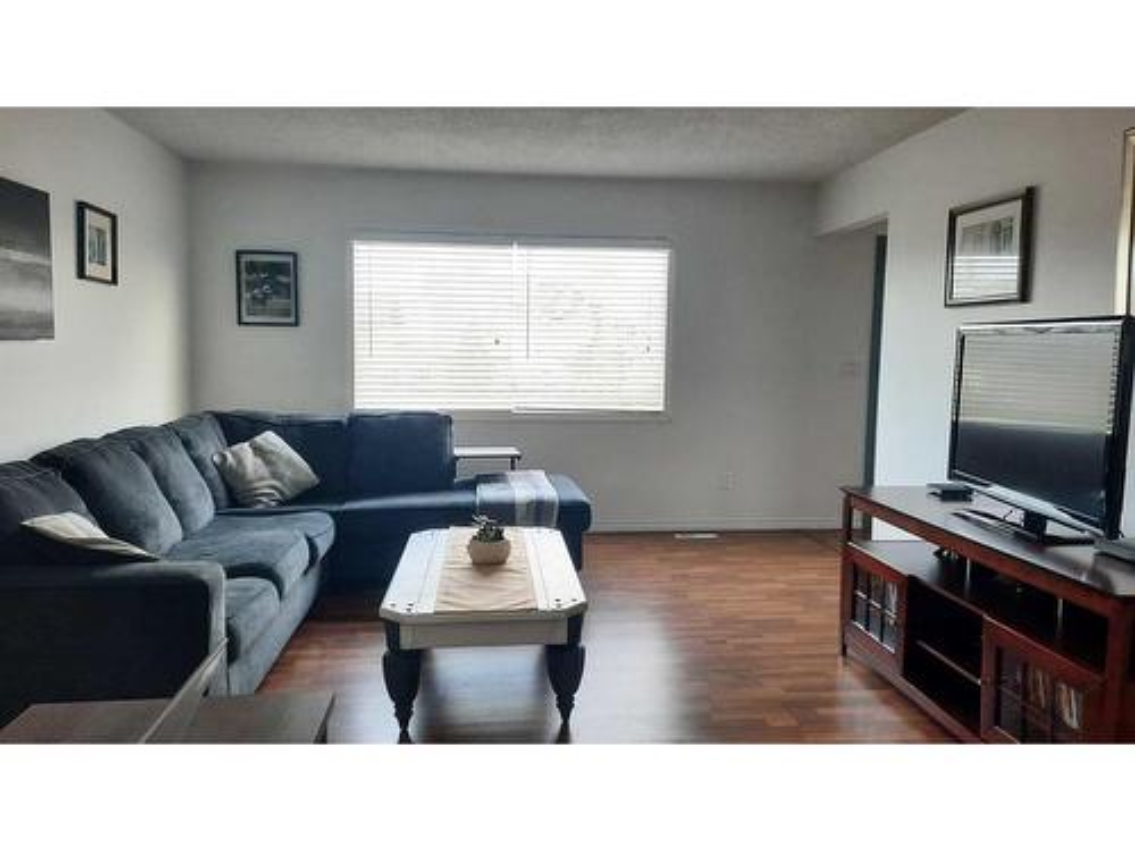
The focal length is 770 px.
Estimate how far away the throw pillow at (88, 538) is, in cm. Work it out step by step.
Opposite edges: (19, 526), (157, 560)
True size ≈ 39.9 cm
Apparent size = sqrt((157 - 19)^2 + (560 - 526)^2) = 142 px
Distance from the camera = focal length * true size / apparent size = 770 * 39.9 / 142 = 216.4 cm
